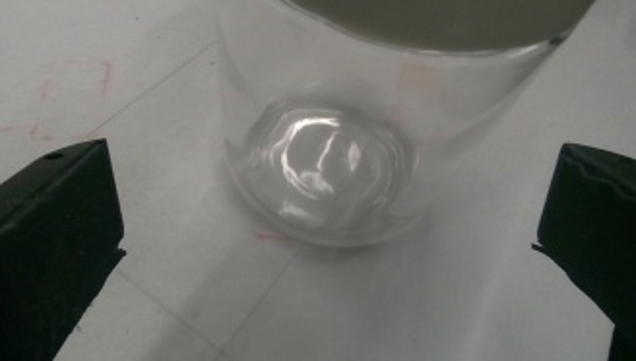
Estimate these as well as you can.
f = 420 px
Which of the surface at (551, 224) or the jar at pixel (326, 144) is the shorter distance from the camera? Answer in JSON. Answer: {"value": "surface at (551, 224)"}
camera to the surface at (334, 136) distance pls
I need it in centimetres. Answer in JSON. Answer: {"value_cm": 18.2}
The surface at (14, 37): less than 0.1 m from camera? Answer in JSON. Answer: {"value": false}
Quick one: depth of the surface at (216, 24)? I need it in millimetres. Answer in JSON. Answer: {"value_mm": 211}
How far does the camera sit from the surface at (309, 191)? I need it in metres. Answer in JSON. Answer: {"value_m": 0.164}
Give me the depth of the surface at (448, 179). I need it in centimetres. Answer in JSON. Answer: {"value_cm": 18.0}
